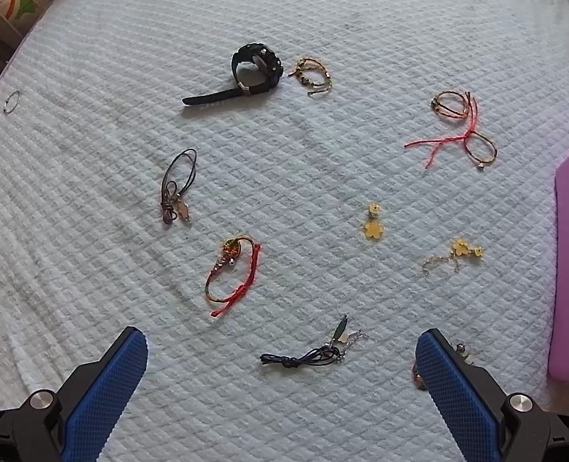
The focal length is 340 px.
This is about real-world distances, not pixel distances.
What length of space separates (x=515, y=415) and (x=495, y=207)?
0.367m

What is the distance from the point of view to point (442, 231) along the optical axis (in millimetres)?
352

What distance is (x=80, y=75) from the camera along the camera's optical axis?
0.448 meters

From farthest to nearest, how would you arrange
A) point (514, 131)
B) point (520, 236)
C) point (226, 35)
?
point (226, 35) > point (514, 131) > point (520, 236)

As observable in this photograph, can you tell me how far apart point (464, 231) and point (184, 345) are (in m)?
0.336

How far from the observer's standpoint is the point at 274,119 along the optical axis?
401 mm

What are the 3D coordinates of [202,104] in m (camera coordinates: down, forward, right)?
(-0.168, 0.416, -0.108)

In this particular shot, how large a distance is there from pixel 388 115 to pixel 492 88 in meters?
0.201

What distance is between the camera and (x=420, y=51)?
432mm

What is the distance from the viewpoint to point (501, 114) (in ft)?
1.296

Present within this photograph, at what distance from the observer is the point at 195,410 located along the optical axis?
0.305 metres

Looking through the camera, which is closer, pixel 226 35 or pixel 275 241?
pixel 275 241

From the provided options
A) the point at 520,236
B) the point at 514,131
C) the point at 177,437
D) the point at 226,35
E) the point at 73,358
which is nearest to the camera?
the point at 177,437

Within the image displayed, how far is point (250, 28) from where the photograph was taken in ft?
1.490

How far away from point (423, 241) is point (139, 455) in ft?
1.307

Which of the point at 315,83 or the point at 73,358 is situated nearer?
the point at 73,358

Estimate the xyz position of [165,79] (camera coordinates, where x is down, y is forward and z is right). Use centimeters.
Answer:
(-22.3, 43.4, -17.3)

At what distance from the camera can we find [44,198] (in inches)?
15.25

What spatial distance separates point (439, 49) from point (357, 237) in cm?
34.9

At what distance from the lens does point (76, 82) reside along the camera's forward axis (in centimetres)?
44.4

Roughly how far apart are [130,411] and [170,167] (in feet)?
0.938

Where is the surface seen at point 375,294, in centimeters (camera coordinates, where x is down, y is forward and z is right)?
(6.6, 33.6, 9.4)

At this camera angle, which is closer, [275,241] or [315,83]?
[275,241]
